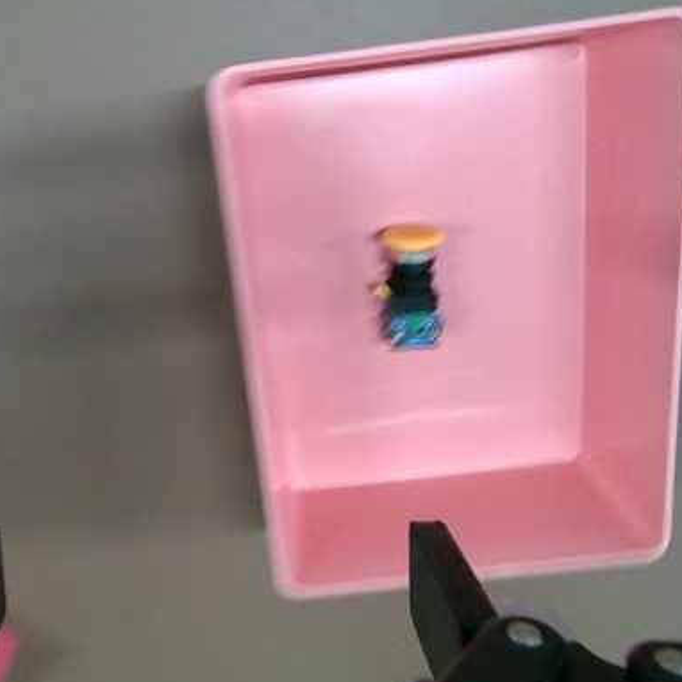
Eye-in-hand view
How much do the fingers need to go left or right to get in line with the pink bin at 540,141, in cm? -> right: 20.1 centimeters
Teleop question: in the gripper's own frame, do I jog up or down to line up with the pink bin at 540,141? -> up
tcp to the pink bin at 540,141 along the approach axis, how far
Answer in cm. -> 29.9 centimeters
